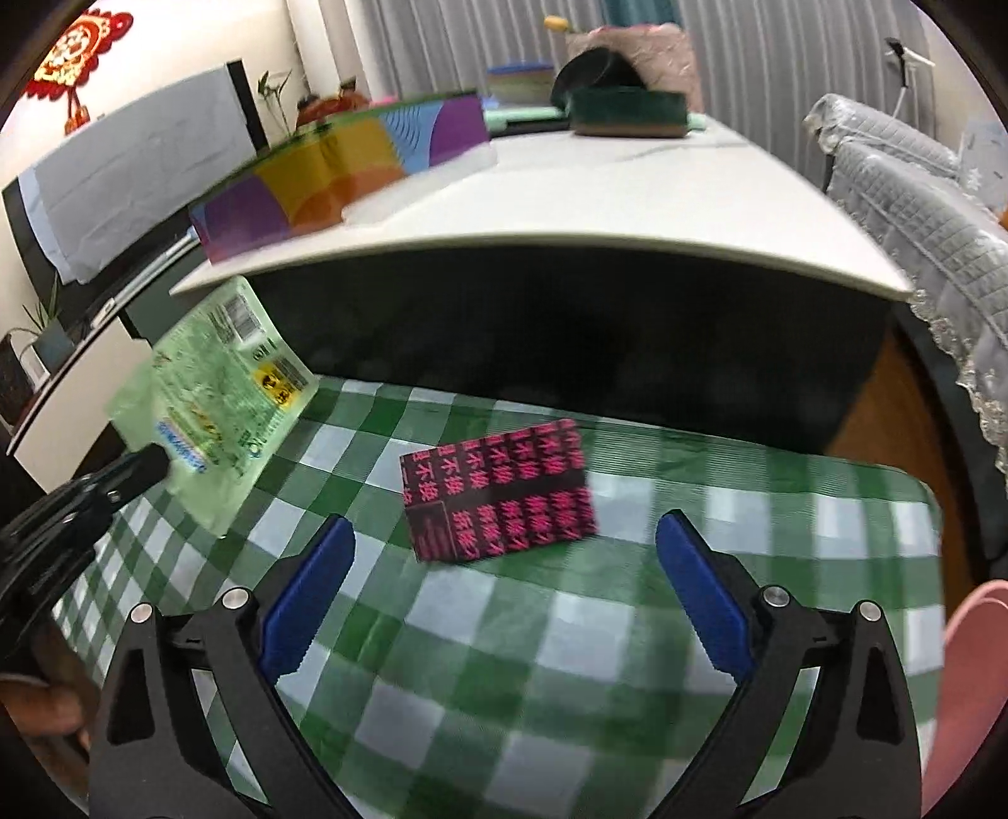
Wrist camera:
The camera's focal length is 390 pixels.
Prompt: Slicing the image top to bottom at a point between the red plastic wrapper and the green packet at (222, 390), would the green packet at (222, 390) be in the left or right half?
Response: left

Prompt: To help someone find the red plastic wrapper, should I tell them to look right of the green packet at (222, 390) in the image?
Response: yes

